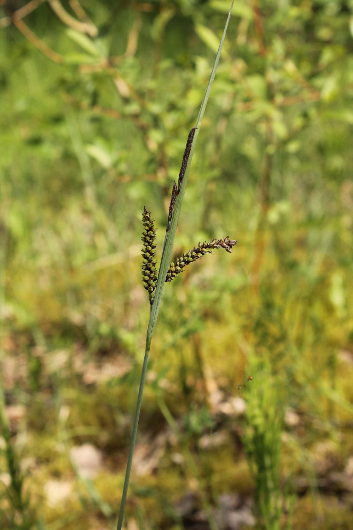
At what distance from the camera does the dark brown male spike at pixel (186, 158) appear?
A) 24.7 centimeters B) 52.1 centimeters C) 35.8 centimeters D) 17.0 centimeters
D
